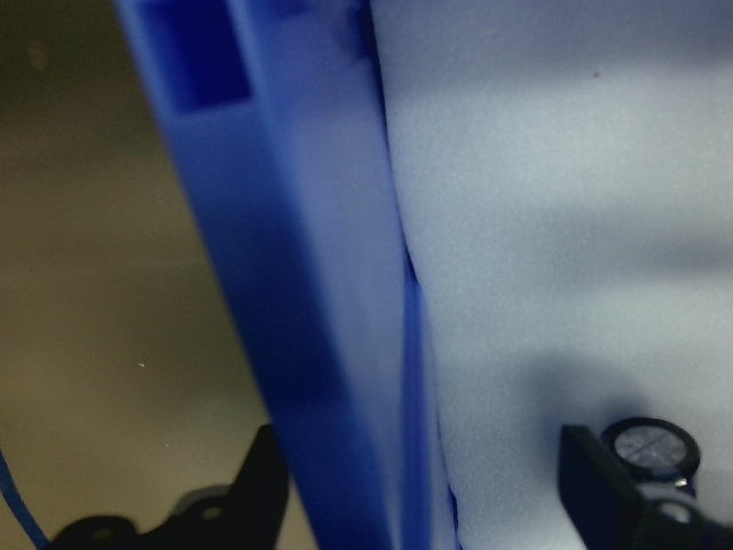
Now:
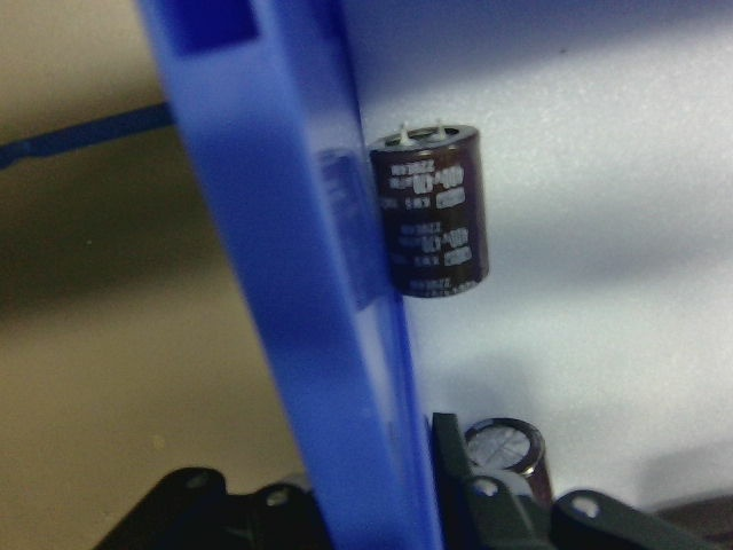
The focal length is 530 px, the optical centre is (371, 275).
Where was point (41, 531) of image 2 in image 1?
out of view
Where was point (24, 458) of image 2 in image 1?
out of view
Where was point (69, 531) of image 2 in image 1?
out of view
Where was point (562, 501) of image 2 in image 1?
on the gripper
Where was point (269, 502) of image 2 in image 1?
on the gripper
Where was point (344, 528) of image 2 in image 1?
on the gripper
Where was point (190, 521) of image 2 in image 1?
on the gripper
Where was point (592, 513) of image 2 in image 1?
on the gripper
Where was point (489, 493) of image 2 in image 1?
on the gripper
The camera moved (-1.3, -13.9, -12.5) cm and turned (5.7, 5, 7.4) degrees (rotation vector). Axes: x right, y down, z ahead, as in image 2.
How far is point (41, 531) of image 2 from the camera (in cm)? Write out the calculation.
Same point in image 1: out of view, so can't triangulate
Estimated depth: about 31.2 cm
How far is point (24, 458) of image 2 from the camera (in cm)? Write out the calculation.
Same point in image 1: out of view, so can't triangulate
Estimated depth: about 29.5 cm
